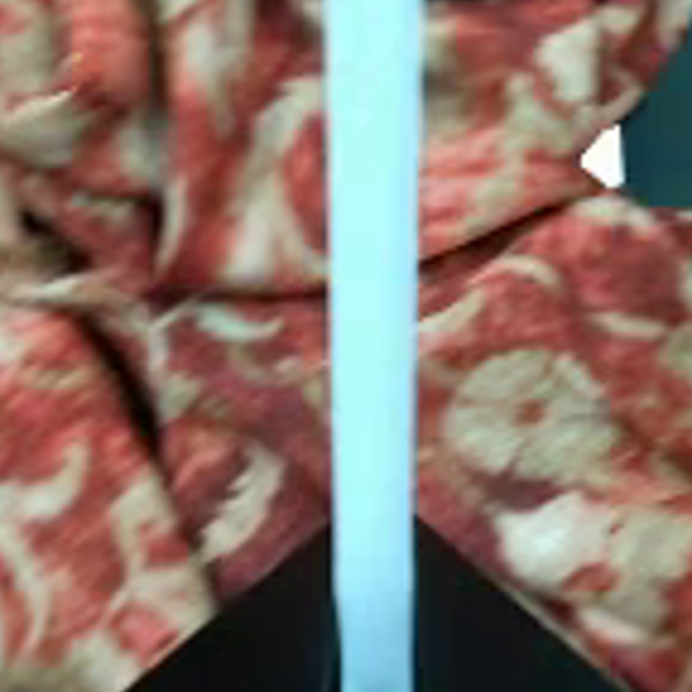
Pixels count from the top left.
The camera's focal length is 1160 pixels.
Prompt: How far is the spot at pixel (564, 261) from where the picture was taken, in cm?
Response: Its depth is about 30.0 centimetres.

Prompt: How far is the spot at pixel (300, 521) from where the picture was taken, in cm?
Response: Its depth is about 29.6 centimetres.

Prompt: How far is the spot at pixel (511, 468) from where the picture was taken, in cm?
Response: Its depth is about 29.0 centimetres.

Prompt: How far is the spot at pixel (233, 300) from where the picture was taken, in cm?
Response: Its depth is about 30.4 centimetres.

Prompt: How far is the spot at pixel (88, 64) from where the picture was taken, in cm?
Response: Its depth is about 28.5 centimetres.

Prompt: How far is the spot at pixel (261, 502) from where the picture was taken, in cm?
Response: Its depth is about 30.1 centimetres.

